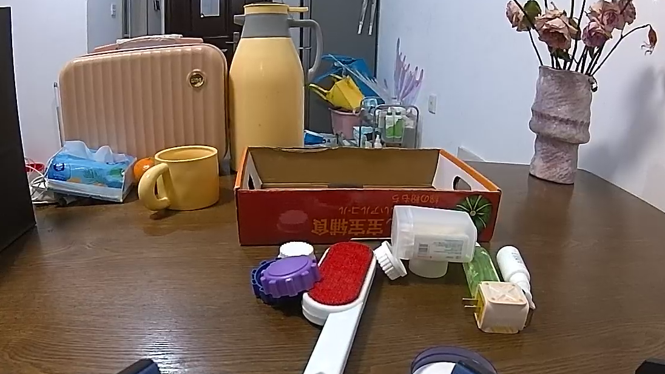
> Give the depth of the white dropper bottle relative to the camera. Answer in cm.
45.6
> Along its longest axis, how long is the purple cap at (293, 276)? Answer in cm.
5.2
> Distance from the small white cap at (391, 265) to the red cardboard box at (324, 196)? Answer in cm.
11.9
